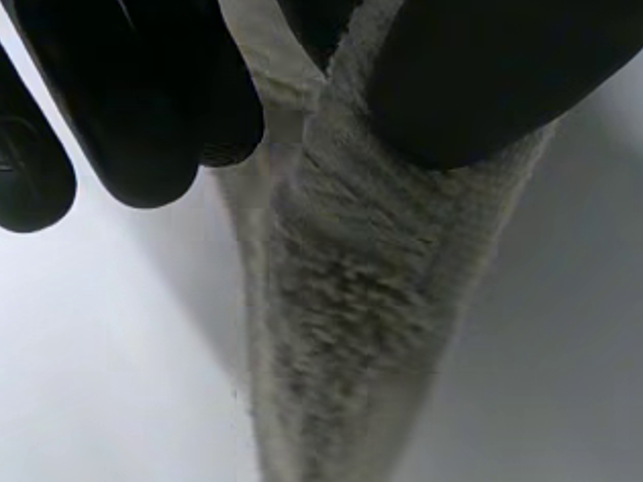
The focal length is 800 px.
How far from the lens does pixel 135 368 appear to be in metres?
0.243

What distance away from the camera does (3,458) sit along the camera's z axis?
25.2cm

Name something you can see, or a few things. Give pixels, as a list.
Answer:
- towel [370,333]

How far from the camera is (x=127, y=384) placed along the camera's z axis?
9.56 inches

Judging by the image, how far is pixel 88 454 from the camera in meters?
0.241

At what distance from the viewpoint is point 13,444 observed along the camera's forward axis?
0.252 m

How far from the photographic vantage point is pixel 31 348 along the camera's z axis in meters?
0.255
